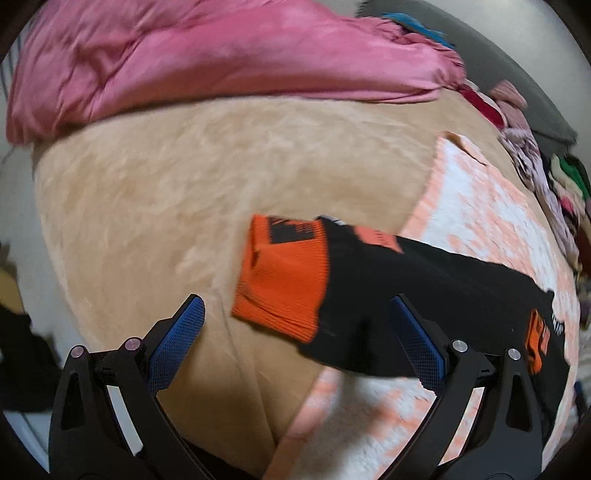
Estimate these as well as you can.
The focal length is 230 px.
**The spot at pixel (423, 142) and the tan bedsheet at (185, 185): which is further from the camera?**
The spot at pixel (423, 142).

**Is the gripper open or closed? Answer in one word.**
Open

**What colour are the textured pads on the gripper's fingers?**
Dark blue

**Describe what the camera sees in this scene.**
A two-fingered black gripper with blue pads reaches toward a bed covered in a tan sheet. A black and orange piece of clothing lies on an orange and white patterned cloth in front of it. A pink blanket is bunched along the far side, and more fabric is piled at the right.

